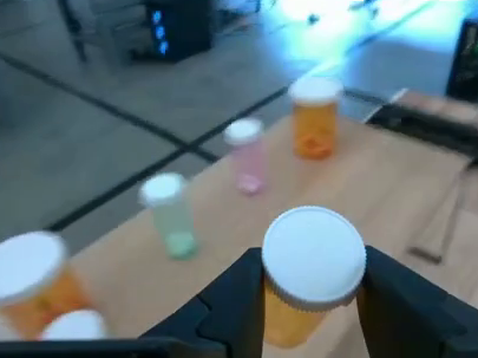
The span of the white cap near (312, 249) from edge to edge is 0.026 m.
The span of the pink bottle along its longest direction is 0.065 m.
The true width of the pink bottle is 0.025 m.
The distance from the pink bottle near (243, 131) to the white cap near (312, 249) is 0.225 m.
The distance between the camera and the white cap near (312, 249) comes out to 0.096 m.
